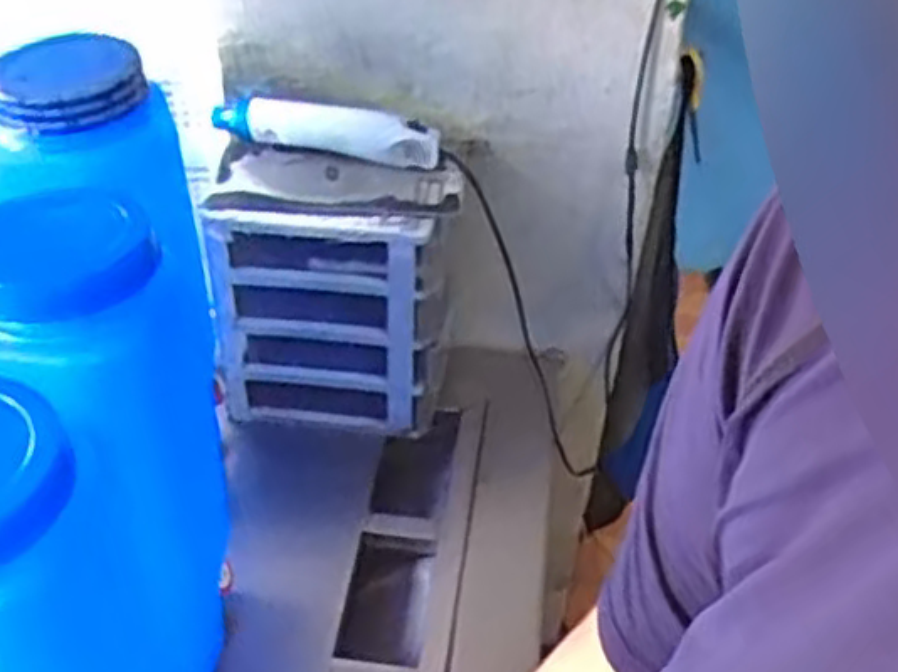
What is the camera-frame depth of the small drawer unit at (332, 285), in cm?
106.8
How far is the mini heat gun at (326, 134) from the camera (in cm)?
102.0
